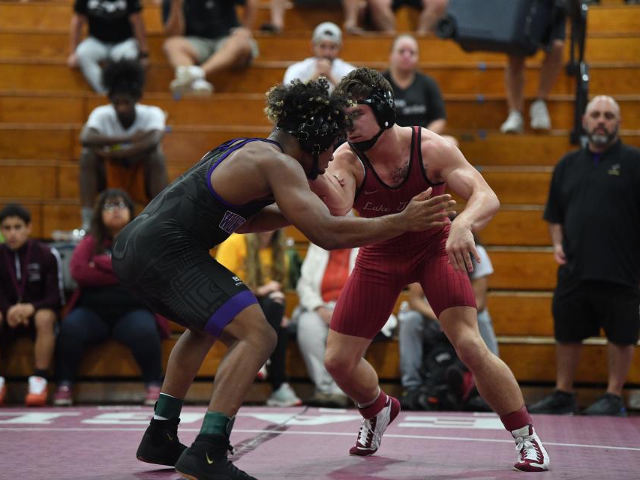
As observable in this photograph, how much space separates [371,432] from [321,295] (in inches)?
182

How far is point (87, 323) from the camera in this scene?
43.3ft

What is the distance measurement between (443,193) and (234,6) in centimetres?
944

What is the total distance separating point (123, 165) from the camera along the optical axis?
1492cm

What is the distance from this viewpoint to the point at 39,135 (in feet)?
56.0

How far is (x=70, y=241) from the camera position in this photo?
47.8 feet

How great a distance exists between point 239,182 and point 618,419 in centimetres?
521

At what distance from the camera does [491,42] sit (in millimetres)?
15198

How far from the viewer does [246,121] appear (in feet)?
56.6

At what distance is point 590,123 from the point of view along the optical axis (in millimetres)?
12636

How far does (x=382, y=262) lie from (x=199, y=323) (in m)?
1.74

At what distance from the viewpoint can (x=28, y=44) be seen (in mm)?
19369

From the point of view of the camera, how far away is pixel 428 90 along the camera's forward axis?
15.7m

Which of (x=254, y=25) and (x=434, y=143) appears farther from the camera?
(x=254, y=25)

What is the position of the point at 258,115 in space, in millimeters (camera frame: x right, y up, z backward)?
(-525, 1059, -17218)

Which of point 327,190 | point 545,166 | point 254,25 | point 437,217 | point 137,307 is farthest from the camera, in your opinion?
point 254,25

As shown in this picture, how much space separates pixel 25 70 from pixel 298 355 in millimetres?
6064

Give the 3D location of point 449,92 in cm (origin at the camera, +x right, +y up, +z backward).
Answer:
(115, 131, -1799)

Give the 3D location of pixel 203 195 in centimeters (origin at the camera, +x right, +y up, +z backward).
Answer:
(-43, 16, -738)

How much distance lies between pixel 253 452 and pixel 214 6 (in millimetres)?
10017

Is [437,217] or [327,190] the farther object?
[327,190]

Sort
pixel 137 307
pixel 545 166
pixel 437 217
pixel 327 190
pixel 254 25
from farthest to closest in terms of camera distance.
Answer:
pixel 254 25
pixel 545 166
pixel 137 307
pixel 327 190
pixel 437 217
